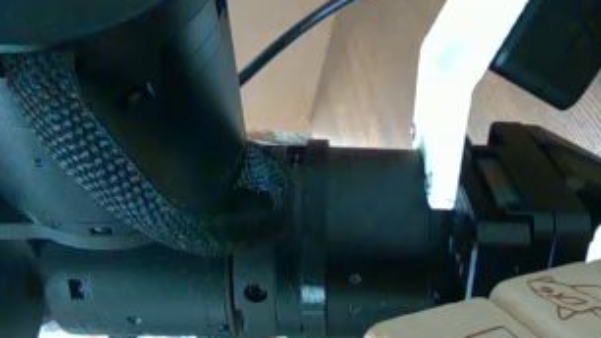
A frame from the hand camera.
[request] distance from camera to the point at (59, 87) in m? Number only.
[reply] 0.105
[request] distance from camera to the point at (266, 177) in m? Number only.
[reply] 0.172
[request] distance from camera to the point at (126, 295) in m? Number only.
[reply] 0.173
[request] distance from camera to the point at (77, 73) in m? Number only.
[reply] 0.105
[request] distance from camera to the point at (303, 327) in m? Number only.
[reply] 0.170
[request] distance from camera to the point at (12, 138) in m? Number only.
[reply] 0.116
